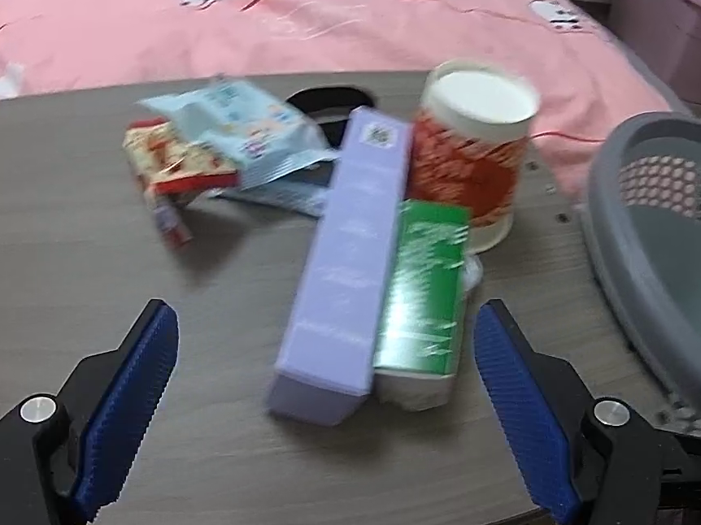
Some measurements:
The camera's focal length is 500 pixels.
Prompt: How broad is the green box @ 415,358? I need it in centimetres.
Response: 3.0 cm

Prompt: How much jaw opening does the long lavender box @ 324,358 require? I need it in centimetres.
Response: 3.1 cm

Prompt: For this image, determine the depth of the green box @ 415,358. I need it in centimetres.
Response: 16.9 cm

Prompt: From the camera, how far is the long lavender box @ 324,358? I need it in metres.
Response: 0.162 m

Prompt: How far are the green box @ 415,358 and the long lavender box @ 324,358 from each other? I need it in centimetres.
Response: 3.3 cm

